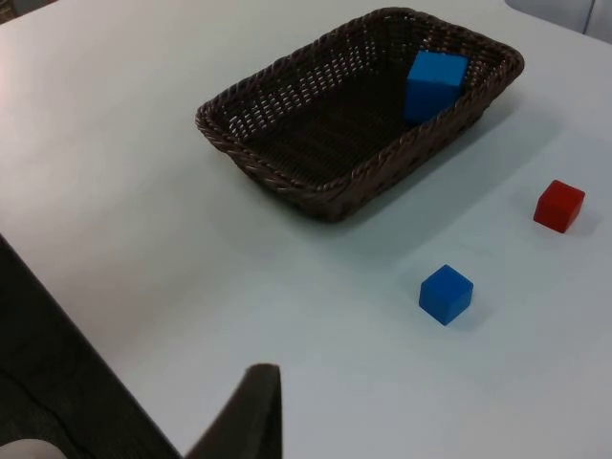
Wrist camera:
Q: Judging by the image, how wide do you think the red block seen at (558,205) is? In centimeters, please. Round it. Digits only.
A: 4
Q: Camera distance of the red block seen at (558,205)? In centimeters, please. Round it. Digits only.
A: 52
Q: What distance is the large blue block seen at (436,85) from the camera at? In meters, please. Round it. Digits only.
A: 0.58
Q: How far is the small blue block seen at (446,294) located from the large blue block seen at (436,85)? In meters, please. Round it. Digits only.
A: 0.23
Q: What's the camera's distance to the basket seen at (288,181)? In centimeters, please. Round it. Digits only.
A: 49
